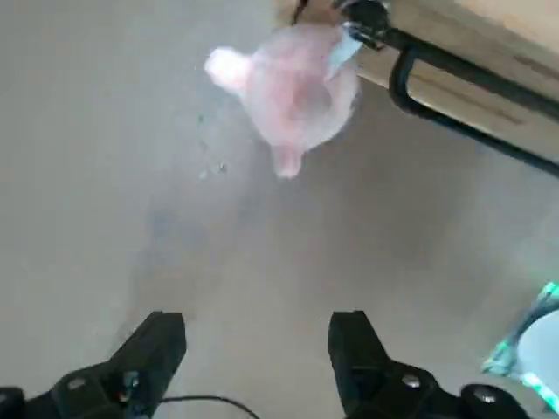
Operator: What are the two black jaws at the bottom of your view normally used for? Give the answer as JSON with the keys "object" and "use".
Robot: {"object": "black gripper jaws", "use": "grasping and holding objects so they can be picked up and moved"}
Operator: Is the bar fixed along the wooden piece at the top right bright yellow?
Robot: No, it's black.
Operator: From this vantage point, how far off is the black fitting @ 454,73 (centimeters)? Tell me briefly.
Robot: Close to 19.7 cm.
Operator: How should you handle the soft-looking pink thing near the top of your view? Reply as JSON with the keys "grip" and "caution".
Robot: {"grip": "close the jaws gently around its rounded body", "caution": "avoid squeezing hard or tugging, as it looks soft and lies against the wooden piece and black hardware"}
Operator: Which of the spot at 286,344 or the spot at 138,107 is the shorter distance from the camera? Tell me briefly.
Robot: Looks like the spot at 138,107.
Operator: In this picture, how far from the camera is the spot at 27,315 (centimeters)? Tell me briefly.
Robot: Approximately 53.3 cm.
